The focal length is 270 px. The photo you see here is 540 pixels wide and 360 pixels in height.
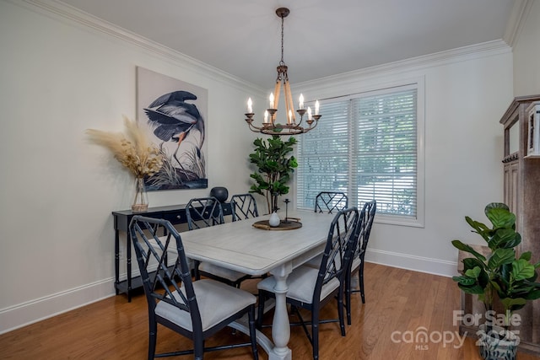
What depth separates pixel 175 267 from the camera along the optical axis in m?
1.46

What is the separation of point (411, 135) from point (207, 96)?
277cm

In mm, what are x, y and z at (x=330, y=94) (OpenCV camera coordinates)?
(927, -1322, 4188)

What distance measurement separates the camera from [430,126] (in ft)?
11.1

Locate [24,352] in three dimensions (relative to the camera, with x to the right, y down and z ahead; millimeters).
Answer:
(-1671, 1179, 1858)

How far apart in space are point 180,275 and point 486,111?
141 inches

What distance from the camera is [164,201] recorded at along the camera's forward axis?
3.22m

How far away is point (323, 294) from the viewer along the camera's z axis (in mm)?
1827

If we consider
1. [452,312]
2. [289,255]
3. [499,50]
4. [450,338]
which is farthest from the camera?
[499,50]

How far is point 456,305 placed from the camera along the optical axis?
8.28 feet

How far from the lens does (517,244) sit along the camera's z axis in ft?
5.40

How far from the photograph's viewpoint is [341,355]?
6.01ft

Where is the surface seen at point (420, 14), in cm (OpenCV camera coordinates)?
(137, -151, 248)

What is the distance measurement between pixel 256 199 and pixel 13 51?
11.0 feet

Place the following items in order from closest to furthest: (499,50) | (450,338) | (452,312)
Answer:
(450,338)
(452,312)
(499,50)

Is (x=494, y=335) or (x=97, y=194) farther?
(x=97, y=194)

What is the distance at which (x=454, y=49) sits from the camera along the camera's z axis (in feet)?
10.4

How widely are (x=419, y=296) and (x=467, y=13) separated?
8.85 ft

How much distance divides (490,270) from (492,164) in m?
1.87

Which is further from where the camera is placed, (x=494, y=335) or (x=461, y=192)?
(x=461, y=192)

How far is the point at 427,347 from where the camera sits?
1.93 m

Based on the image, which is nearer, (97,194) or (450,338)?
(450,338)

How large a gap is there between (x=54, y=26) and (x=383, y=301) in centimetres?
388
